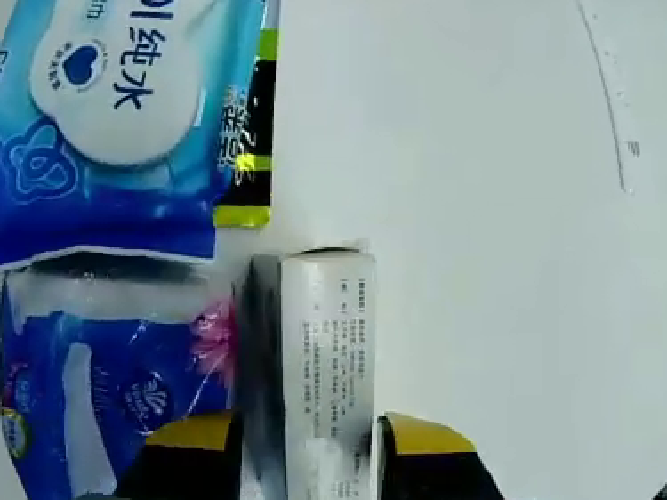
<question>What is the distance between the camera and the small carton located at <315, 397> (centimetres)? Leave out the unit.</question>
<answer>10.1</answer>
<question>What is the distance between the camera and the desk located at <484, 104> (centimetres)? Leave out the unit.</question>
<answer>19.5</answer>
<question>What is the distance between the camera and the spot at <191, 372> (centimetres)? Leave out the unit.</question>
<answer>10.4</answer>
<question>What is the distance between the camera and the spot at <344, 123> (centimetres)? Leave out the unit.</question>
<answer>16.9</answer>
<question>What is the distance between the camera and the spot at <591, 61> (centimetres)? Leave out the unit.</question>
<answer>23.8</answer>
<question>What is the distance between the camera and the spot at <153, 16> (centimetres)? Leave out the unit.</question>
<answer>11.0</answer>
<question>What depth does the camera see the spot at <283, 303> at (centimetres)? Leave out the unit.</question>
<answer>9.8</answer>
